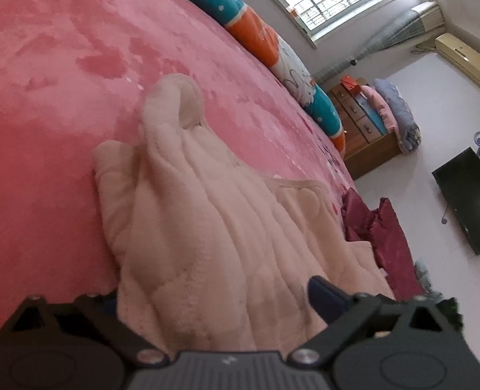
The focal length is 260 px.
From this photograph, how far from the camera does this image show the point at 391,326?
0.08 meters

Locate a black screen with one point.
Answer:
(474, 199)

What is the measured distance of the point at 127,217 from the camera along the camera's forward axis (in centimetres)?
12.9

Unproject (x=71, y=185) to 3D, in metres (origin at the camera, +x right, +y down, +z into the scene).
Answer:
(-0.096, -0.008, 0.131)

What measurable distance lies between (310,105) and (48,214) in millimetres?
1147

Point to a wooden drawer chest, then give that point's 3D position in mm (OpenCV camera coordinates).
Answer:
(365, 128), at (973, -534, 1873)

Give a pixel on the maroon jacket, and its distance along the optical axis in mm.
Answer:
(382, 230), 587 mm

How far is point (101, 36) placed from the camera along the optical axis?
235 millimetres

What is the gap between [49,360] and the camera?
4.5 centimetres

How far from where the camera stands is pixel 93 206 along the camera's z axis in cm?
13.6

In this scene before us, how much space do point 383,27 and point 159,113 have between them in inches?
113.09

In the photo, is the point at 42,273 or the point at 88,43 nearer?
the point at 42,273

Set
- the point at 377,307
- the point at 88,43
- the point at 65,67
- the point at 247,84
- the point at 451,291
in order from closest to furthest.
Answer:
the point at 377,307
the point at 65,67
the point at 88,43
the point at 247,84
the point at 451,291

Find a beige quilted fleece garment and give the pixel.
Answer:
(216, 224)

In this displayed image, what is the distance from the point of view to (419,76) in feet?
6.48

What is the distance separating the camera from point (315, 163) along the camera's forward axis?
0.65m

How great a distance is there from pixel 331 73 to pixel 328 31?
0.45 meters

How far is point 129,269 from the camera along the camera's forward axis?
11.5 cm

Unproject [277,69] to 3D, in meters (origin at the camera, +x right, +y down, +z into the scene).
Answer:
(0.152, -0.499, 0.969)

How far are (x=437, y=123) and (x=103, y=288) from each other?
7.910 feet

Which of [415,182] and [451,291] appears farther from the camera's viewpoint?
[415,182]

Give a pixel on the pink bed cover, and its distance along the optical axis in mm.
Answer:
(35,128), 127 mm
